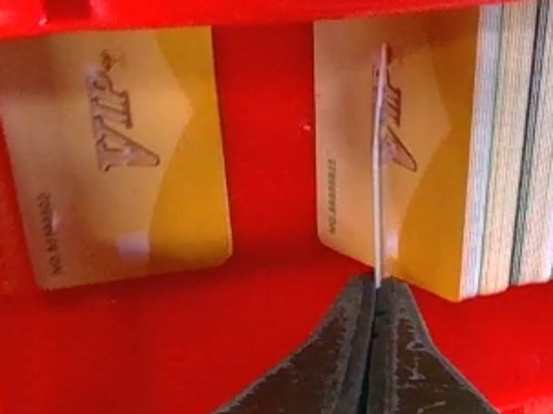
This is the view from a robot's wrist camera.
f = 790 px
What's the z-distance of the surface at (362, 81) from the camera? (in millimetres) Use a full sentence.
The depth of the surface at (362, 81) is 210 millimeters.
Which is farther from the spot the photo was taken from, the single thin card at (378, 163) or the surface at (400, 347)? Use a full sentence. It may not be in the frame, in which case answer "skip".
Between the surface at (400, 347) and the single thin card at (378, 163), the one that lies farther from the camera is the single thin card at (378, 163).
Distance from the surface at (210, 196) to the surface at (157, 53)? (in millimetres) Use a full sentence.
A straight line from the surface at (157, 53) to the surface at (210, 196) would be 44 millimeters long.
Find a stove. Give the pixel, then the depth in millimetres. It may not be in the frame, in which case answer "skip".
skip
